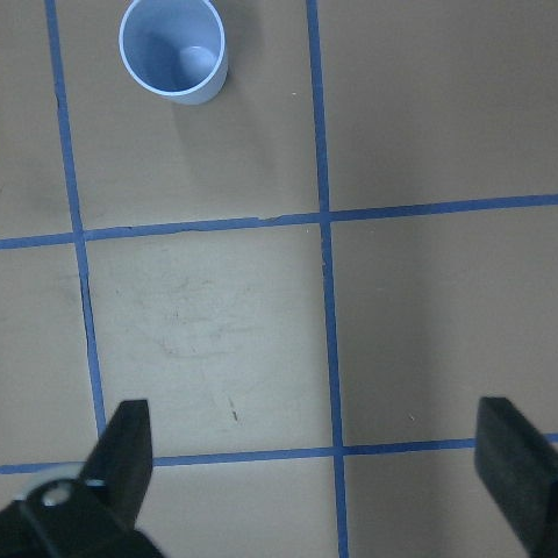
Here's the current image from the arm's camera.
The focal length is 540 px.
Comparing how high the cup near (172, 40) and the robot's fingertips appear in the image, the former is higher.
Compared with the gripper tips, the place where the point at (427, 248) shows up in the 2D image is higher.
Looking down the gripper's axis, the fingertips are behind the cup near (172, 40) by 35.5 centimetres.
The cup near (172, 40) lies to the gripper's left.
